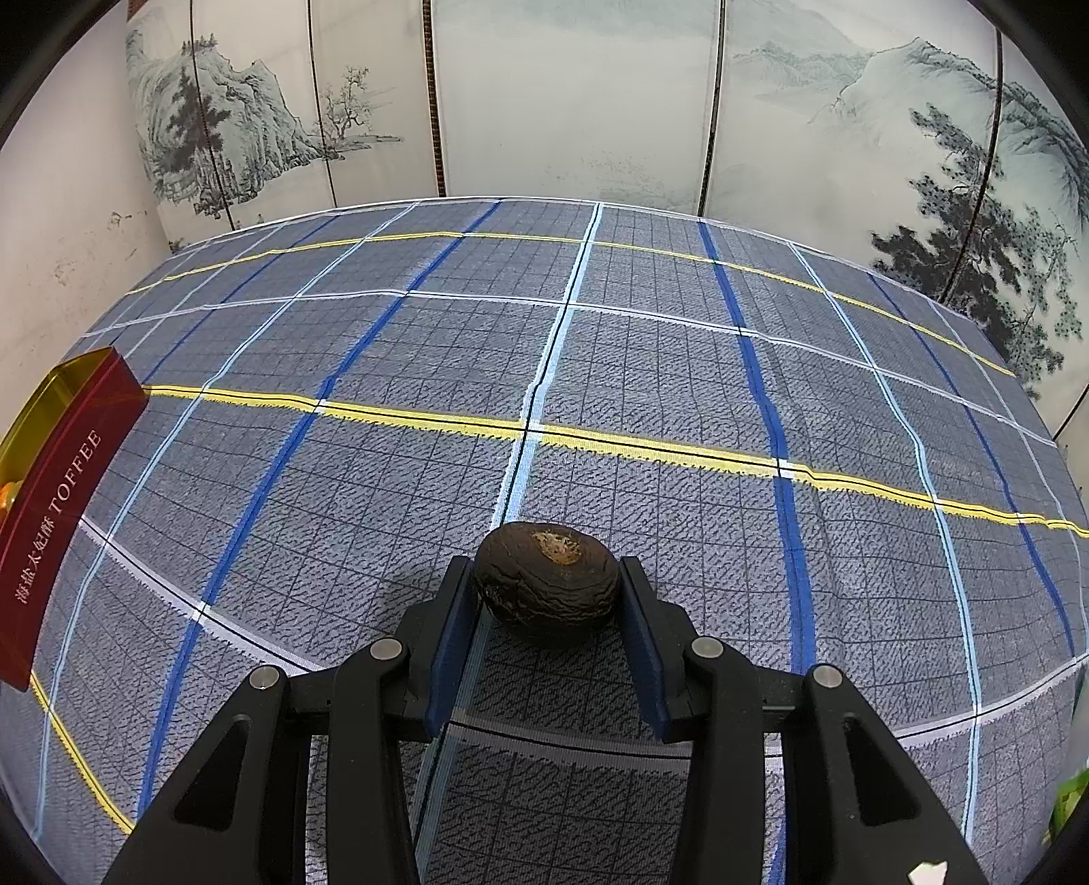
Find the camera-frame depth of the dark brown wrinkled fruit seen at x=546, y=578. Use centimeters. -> 9.8 cm
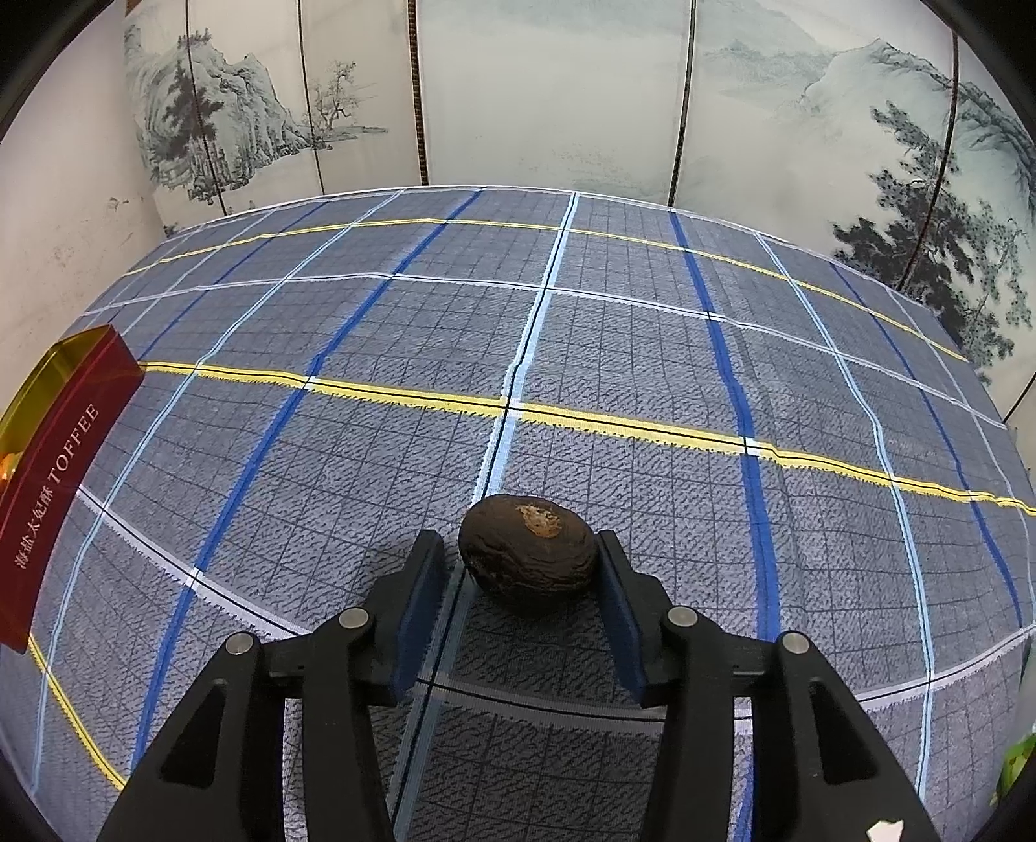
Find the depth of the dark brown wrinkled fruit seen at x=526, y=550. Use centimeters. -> 10.0 cm
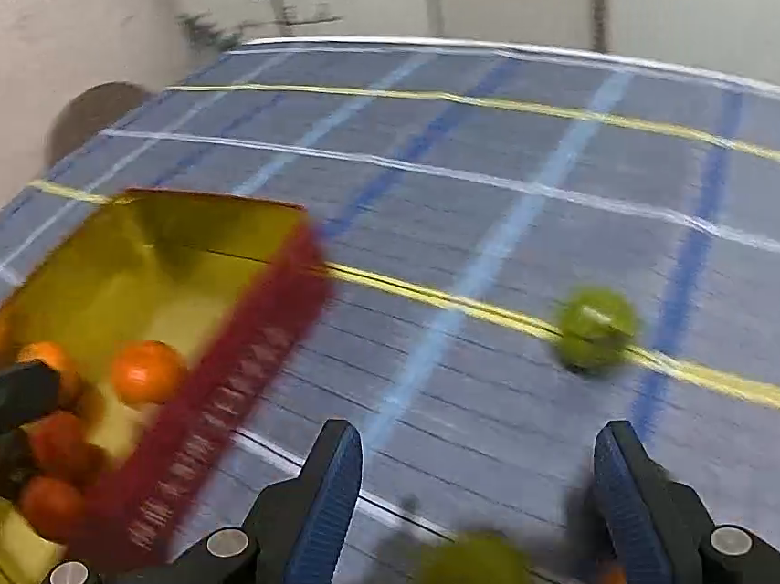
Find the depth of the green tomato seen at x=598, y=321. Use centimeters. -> 22.4 cm
